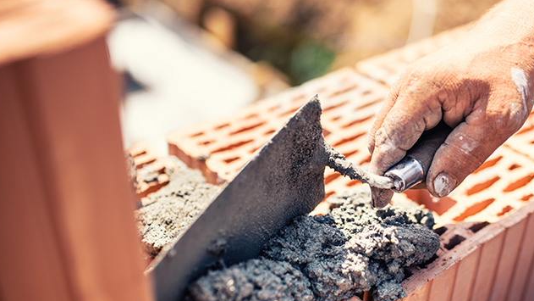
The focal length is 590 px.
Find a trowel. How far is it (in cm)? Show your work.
Location: (272, 200)
Endpoints: (147, 271), (447, 126)
Size in the image = sqrt((447 - 147)^2 + (271 - 126)^2) = 333 px
Actual size: about 27.9 cm
Depth = focal length * actual size / size in the image = 590 * 27.9 / 333 = 49.4 cm
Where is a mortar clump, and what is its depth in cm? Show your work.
Location: (356, 248)
Endpoints: (261, 253), (437, 240)
Size in the image = sqrt((437 - 261)^2 + (253 - 240)^2) = 176 px
Actual size: about 15.9 cm
Depth = focal length * actual size / size in the image = 590 * 15.9 / 176 = 53.3 cm
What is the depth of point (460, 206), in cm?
66.1
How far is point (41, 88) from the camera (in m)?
0.290
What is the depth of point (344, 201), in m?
0.599
